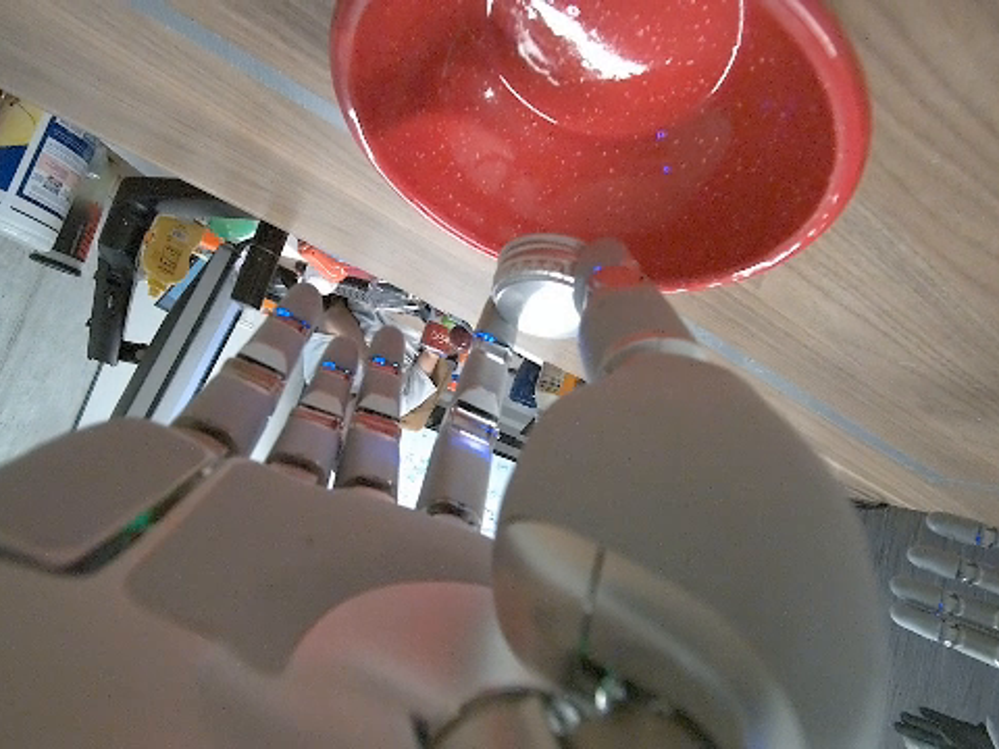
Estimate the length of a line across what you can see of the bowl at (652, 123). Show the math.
Real size ~ 15.5 cm
Edge pixels: (361, 145), (866, 145)
Size in the image = 866 - 361 = 505 px
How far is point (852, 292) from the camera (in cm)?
25.2
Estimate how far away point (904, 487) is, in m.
0.586
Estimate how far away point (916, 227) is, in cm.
19.6
